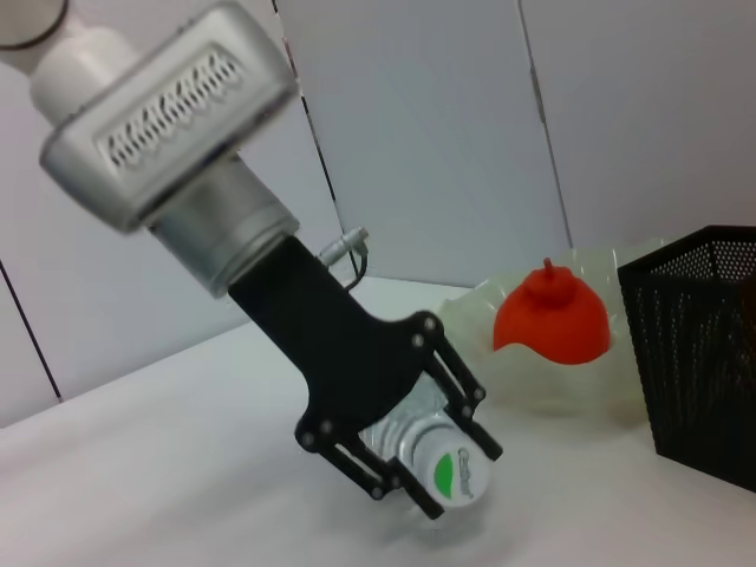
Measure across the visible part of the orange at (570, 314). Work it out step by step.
Physical span ≈ 7.6 cm
Edge pixels: (504, 300), (608, 322)
Span in pixels = √((608 − 504)² + (322 − 300)²) = 106 px
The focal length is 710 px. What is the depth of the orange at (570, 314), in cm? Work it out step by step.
Distance = focal length × physical span ÷ span in pixels = 710 × 7.6 ÷ 106 = 50.9 cm
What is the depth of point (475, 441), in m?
0.355
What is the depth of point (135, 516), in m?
0.495
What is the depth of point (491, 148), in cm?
68.0
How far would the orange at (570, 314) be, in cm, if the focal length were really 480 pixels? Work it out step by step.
Distance = focal length × physical span ÷ span in pixels = 480 × 7.6 ÷ 106 = 34.4 cm
